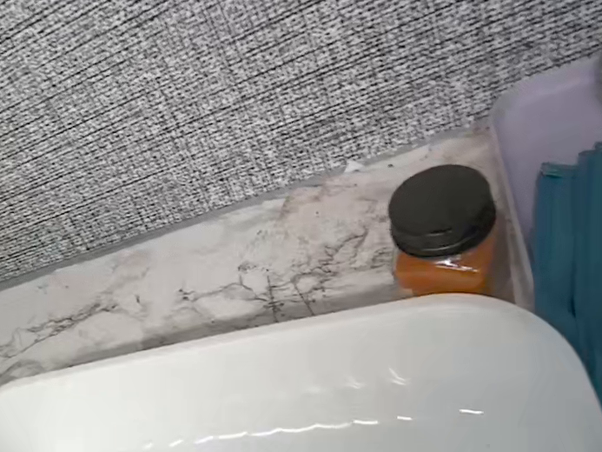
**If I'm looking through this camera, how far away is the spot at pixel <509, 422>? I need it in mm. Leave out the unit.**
319

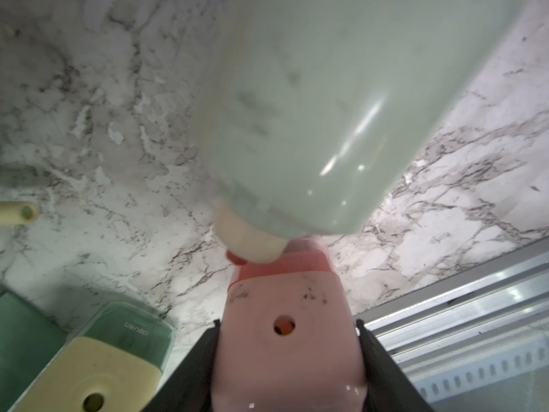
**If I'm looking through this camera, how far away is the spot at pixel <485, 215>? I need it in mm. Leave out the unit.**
140

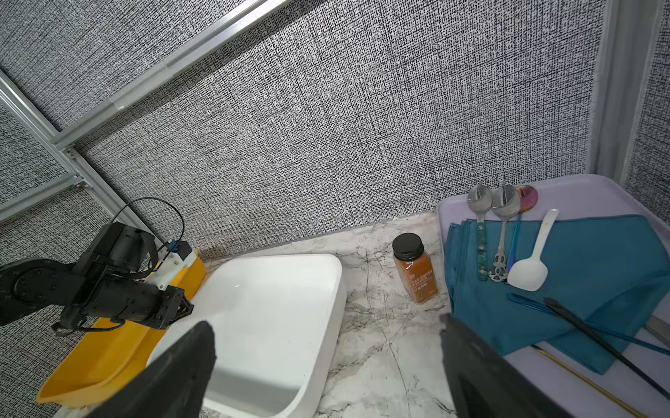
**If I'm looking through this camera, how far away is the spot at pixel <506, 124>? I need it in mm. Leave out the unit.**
460

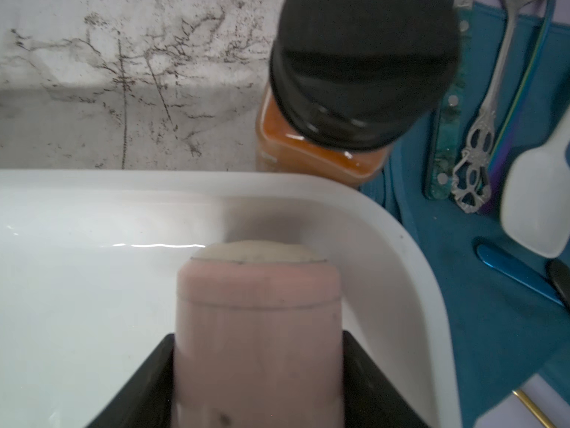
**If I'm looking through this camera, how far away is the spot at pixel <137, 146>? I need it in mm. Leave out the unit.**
151

